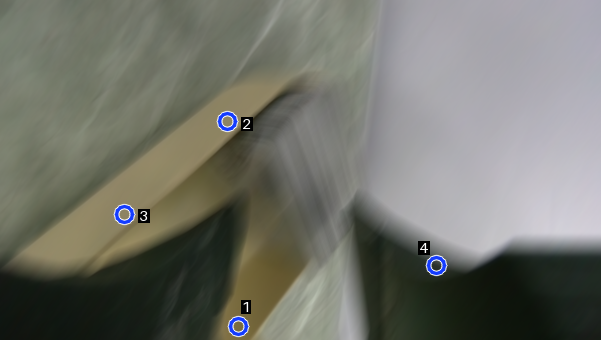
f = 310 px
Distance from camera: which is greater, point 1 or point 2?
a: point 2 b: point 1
b
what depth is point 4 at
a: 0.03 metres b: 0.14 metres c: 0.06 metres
c
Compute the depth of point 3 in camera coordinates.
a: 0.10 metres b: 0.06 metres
a
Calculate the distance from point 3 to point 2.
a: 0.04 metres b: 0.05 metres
b
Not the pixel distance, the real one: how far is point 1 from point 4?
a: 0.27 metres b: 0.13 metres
b
